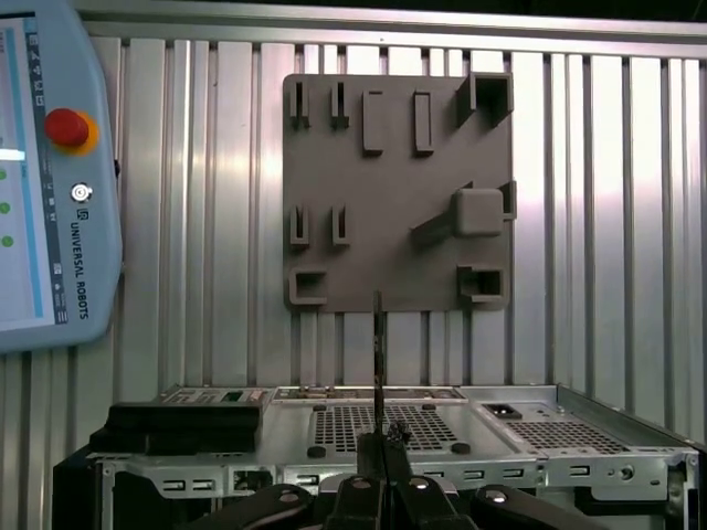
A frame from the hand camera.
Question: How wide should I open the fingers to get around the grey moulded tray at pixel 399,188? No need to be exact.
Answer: ~8 in

